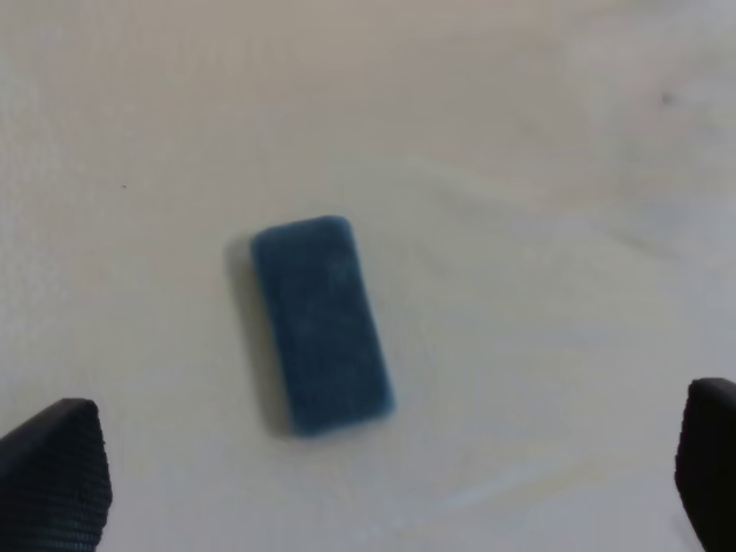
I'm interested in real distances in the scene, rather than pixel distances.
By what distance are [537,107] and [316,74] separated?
5.26 inches

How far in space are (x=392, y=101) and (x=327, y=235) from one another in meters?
0.095

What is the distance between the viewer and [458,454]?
1.204 feet

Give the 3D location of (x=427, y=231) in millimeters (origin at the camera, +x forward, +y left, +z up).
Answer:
(399, -32, 26)

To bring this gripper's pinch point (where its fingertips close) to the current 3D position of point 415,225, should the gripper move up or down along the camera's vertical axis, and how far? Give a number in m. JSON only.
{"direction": "up", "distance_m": 0.057}

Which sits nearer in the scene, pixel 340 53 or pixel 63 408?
pixel 63 408

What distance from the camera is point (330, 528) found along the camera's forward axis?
0.354 m

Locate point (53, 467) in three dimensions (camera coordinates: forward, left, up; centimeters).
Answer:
(10.2, 4.6, -2.7)

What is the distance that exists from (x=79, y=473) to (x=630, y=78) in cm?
40.8

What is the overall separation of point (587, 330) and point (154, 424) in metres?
0.236

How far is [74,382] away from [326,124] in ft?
0.648

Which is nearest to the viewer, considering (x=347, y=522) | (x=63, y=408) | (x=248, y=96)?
(x=63, y=408)

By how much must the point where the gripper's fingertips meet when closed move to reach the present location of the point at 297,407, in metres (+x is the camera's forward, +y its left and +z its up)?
(0.245, 0.042, -0.040)

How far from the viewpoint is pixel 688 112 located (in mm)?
427

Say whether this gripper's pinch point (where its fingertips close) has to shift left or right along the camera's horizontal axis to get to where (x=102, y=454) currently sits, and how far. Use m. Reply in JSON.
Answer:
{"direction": "left", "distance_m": 0.050}

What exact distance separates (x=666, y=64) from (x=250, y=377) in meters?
0.312

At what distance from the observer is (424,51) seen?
1.404 ft

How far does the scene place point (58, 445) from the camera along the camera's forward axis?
103mm

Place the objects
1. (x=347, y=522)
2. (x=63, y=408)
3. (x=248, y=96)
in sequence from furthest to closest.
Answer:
(x=248, y=96) → (x=347, y=522) → (x=63, y=408)

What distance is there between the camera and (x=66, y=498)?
10.6 centimetres

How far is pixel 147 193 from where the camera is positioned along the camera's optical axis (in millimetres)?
395

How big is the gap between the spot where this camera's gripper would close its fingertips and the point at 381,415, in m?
0.251

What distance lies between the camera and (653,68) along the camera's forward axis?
0.432m

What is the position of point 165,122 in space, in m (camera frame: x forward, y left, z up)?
(0.407, 0.119, 0.090)

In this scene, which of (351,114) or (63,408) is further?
(351,114)

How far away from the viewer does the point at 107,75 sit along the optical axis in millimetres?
412

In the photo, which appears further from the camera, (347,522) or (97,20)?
(97,20)
